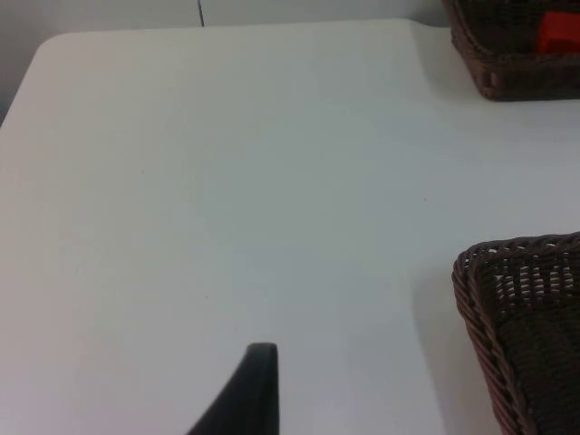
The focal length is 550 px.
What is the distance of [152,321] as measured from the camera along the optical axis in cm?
45.8

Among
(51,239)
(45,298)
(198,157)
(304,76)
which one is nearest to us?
(45,298)

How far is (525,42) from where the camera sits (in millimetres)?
683

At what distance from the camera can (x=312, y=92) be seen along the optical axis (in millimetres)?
653

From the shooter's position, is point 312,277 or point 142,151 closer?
point 312,277

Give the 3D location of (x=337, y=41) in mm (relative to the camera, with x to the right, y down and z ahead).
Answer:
(57, -241, 722)

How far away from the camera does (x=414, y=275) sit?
48.1 centimetres

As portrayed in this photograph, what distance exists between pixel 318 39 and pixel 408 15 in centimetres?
12.8

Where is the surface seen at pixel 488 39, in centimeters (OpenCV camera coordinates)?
(23.9, -23.1, 68.8)

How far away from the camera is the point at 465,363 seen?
16.80 inches

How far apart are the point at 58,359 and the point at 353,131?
1.200 feet

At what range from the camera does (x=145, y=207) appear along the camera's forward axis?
541mm

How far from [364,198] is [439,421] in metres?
0.222

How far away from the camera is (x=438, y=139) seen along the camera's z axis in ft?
1.949

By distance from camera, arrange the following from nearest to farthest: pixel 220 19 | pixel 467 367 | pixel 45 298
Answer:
1. pixel 467 367
2. pixel 45 298
3. pixel 220 19

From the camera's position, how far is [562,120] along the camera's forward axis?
0.609 m

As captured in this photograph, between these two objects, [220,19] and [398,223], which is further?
[220,19]

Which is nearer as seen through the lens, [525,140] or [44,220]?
[44,220]

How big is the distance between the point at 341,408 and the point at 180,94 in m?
0.417

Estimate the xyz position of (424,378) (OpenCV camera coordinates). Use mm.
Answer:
(99, 113, 419)

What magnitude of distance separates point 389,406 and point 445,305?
0.101 meters

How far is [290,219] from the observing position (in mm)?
526

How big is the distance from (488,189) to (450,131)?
0.090m
